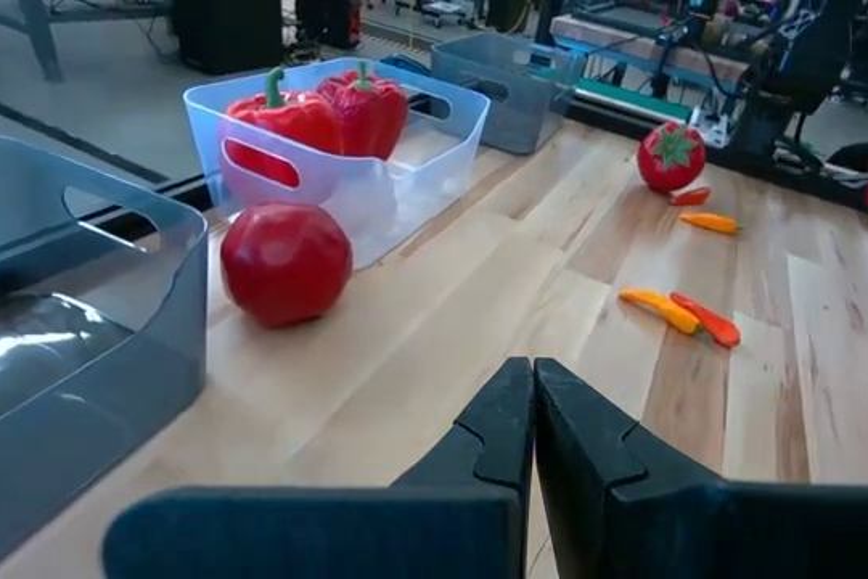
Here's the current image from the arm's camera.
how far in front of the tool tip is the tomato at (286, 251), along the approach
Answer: About 14.8 centimeters.
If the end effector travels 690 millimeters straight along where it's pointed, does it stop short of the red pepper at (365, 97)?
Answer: No.
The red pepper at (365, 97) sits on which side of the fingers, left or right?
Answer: Left.
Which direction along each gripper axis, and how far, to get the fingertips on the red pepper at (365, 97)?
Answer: Left 10.4 centimeters, up 6.1 centimeters, forward 32.2 centimeters.
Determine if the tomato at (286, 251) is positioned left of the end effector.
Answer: Yes.
